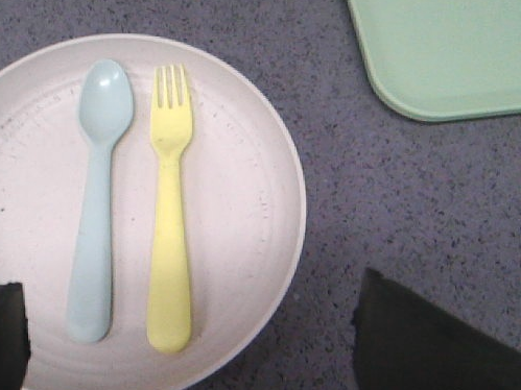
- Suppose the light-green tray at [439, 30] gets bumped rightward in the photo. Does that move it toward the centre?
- No.
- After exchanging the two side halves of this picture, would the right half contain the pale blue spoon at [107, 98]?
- Yes.
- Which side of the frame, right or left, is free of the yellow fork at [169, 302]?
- Right.
